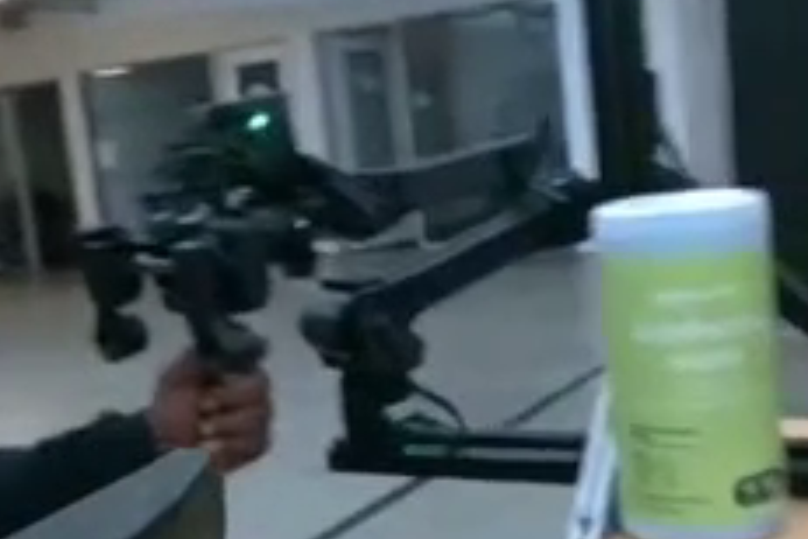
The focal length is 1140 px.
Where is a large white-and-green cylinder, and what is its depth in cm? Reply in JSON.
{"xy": [690, 407], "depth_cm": 66.6}
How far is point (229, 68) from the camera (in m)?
5.484
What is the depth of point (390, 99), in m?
5.408
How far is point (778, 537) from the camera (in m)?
0.687
